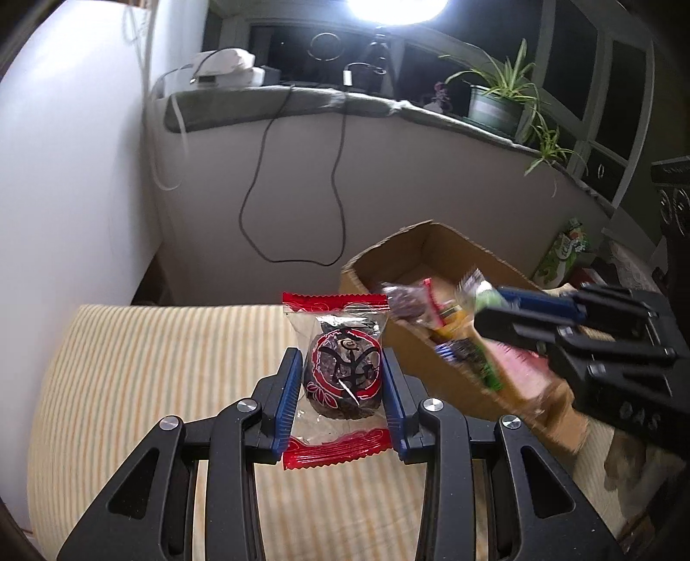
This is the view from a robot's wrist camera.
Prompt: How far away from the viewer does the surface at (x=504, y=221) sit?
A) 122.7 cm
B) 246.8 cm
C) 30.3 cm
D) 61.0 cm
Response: D

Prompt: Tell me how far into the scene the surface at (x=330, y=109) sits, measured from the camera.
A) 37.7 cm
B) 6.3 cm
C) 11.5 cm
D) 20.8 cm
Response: A

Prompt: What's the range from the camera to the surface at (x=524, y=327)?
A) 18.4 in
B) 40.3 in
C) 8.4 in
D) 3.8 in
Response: D

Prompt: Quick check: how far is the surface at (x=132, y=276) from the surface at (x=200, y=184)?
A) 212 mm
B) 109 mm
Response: A

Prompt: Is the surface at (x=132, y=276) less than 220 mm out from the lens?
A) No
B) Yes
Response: A

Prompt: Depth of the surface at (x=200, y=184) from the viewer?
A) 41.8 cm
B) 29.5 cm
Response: A

